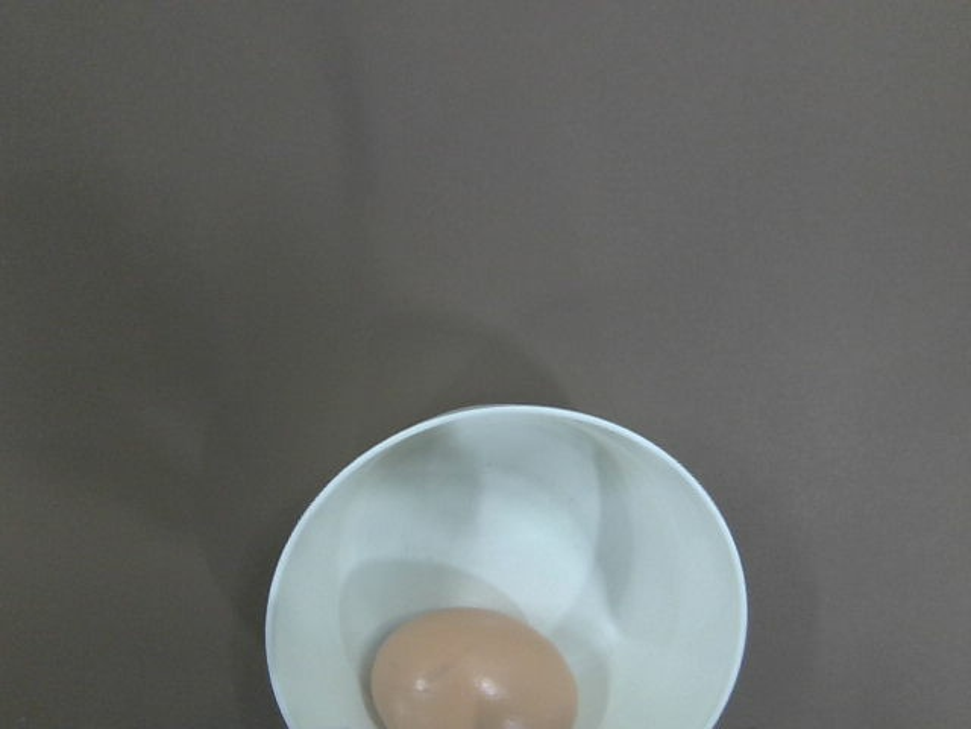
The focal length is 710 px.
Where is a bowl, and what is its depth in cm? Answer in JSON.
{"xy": [548, 517], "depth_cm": 21.6}
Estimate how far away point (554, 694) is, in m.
0.197
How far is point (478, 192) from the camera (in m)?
0.197
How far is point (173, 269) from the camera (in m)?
0.194
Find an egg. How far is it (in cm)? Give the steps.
Position in the image: (460, 667)
Endpoints: (372, 668), (568, 668)
Span in pixels = 568 - 372 = 196 px
Physical span ~ 5.5 cm
Distance = focal length * physical span / span in pixels = 710 * 5.5 / 196 = 19.9 cm
